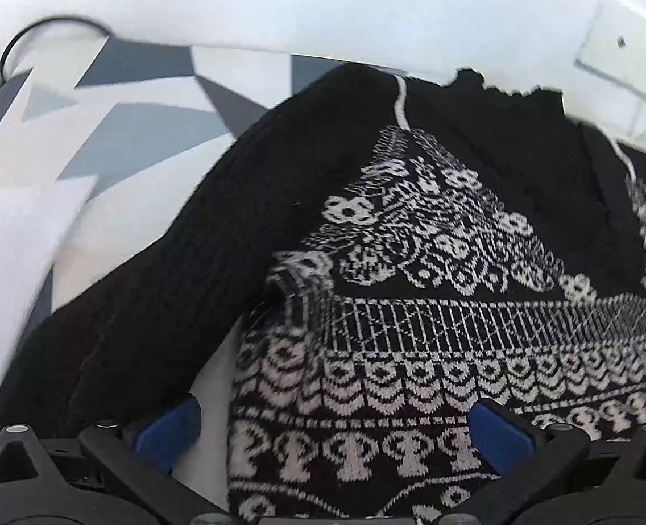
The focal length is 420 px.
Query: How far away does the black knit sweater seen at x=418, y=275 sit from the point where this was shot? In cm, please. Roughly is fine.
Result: 20 centimetres
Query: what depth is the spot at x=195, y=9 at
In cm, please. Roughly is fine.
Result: 34 centimetres
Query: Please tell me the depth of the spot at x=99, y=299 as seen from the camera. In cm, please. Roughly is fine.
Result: 16 centimetres
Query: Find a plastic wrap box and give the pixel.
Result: I can't find the plastic wrap box in this picture.
